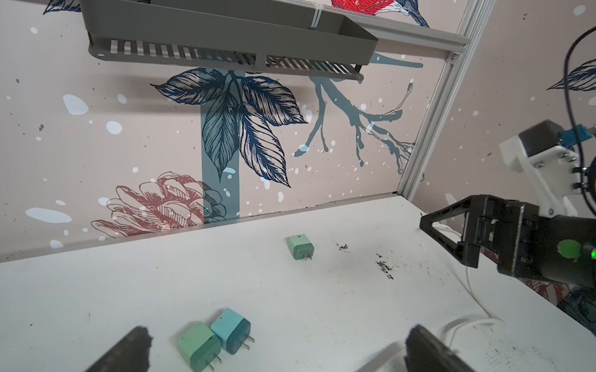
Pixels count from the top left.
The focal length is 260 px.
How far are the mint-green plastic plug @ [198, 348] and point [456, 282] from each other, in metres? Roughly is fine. 0.51
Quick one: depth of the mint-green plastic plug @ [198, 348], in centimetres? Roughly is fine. 33
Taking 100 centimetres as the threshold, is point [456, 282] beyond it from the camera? No
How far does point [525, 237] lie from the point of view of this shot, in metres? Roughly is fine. 0.26
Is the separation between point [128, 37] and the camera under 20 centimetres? No
